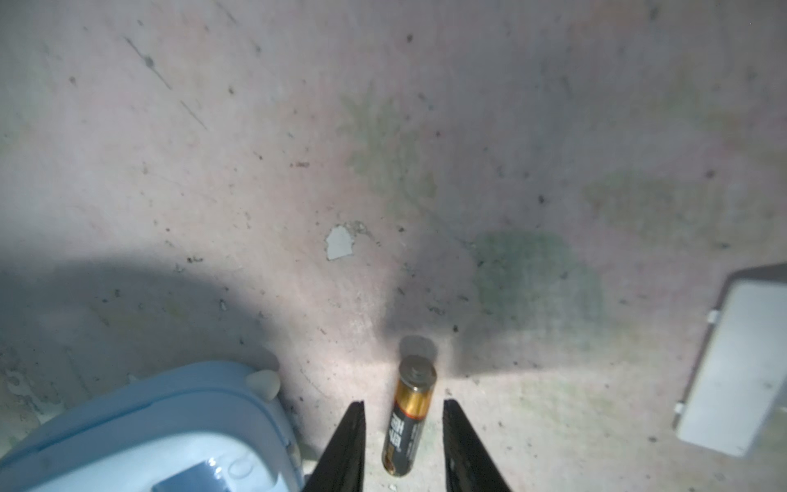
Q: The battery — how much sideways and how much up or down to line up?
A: Right 0.1 in, down 0.3 in
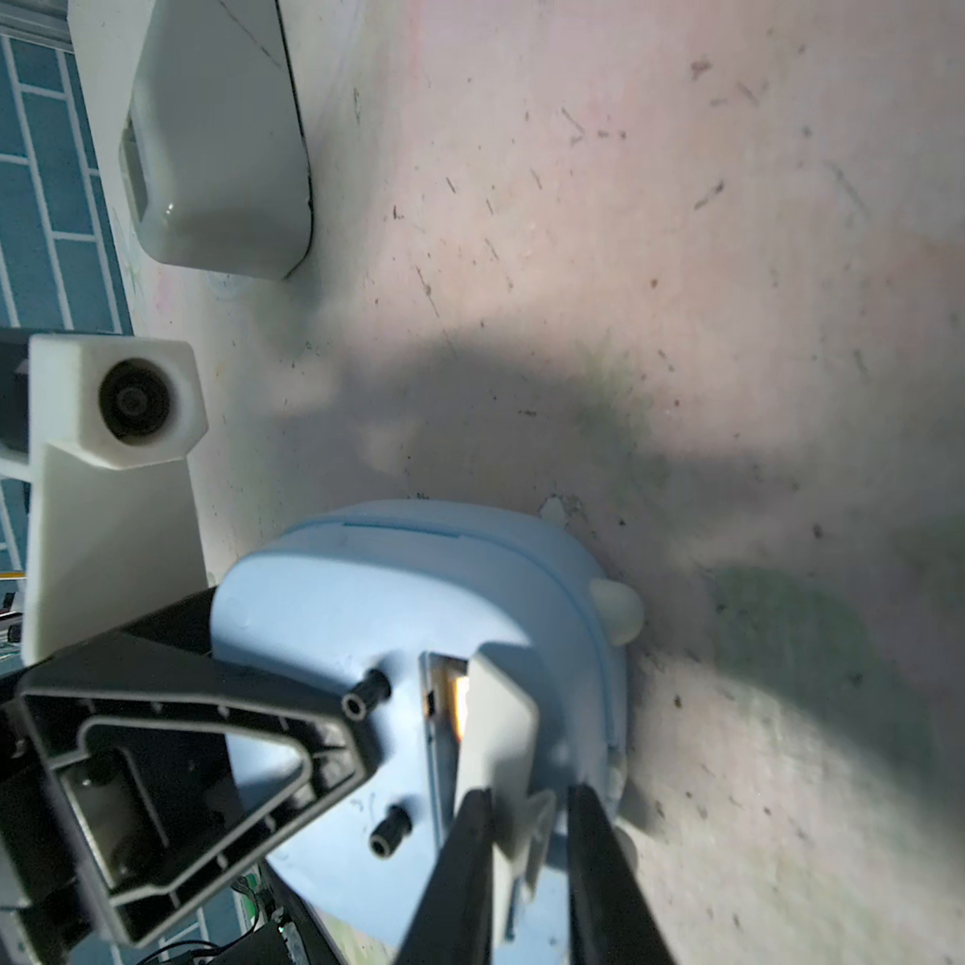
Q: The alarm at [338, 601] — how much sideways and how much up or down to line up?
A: Left 1.5 in, up 0.8 in
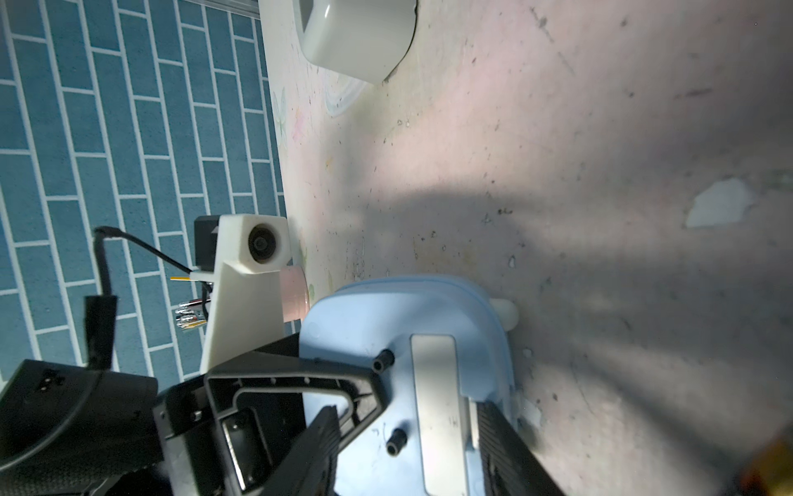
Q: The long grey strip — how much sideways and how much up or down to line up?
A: Right 0.5 in, up 0.1 in
